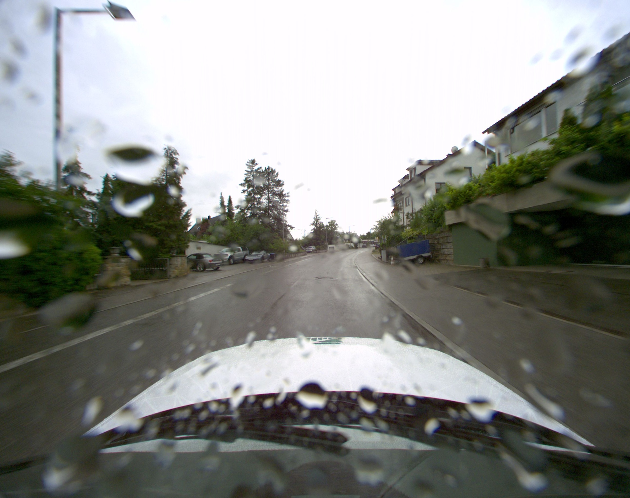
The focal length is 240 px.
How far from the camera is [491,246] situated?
11852 mm

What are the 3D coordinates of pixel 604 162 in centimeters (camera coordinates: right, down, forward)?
(832, -245, 688)

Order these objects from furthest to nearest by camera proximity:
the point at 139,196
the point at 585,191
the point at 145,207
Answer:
1. the point at 145,207
2. the point at 139,196
3. the point at 585,191

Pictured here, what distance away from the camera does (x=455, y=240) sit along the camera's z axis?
48.4 feet

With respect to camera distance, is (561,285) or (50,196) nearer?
(50,196)

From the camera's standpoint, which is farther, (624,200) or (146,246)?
(146,246)

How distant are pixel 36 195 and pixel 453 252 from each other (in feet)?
57.9

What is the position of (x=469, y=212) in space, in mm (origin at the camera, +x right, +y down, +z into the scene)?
(8134, -1846, 12737)

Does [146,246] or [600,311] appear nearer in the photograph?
[600,311]

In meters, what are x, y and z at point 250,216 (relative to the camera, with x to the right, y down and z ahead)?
(-9.94, -4.37, 33.83)

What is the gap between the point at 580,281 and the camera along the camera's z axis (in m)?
6.75

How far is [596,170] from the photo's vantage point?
7.10m

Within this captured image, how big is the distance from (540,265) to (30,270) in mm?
17766

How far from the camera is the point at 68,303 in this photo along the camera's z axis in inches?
257

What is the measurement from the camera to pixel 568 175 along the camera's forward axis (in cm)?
785

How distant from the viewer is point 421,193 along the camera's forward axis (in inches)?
1185

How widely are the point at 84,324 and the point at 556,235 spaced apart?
17.1 meters

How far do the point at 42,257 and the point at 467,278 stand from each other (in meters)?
12.8

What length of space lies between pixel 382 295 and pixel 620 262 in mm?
9369

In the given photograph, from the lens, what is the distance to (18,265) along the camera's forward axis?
500 cm

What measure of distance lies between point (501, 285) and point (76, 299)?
1303cm

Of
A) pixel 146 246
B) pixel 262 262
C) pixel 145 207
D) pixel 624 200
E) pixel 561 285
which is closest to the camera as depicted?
pixel 561 285

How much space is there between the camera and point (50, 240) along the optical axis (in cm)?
572
